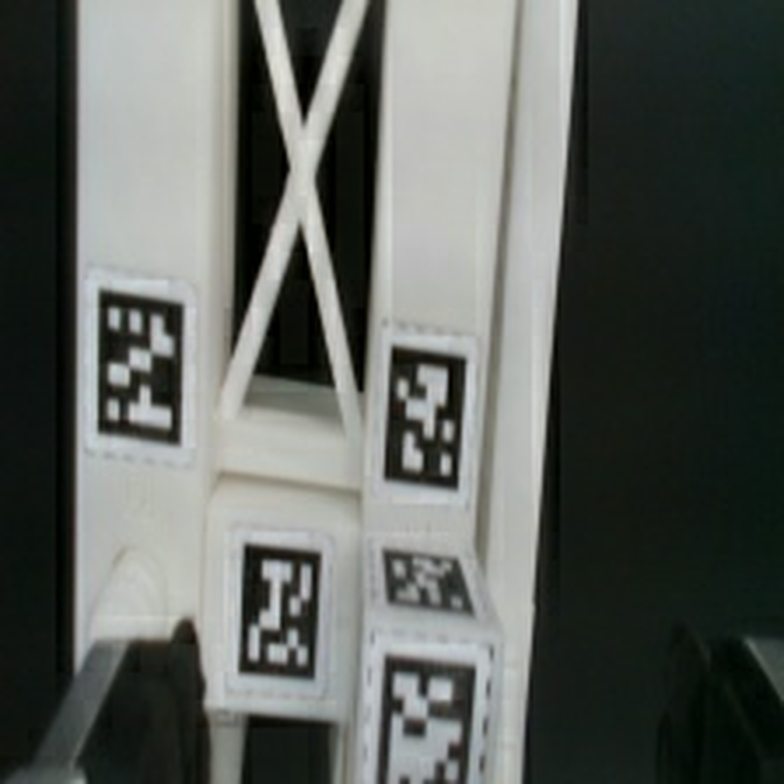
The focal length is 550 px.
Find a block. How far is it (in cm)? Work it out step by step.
Position in the image: (432, 635)
Edge pixels: (363, 658), (503, 665)
Span in the image = sqrt((503 - 363)^2 + (665 - 658)^2) = 140 px
Real span: about 2.9 cm
Depth = focal length * real span / span in the image = 550 * 2.9 / 140 = 11.4 cm
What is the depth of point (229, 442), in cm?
14.7
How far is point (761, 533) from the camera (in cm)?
25.8
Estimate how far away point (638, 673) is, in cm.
25.9
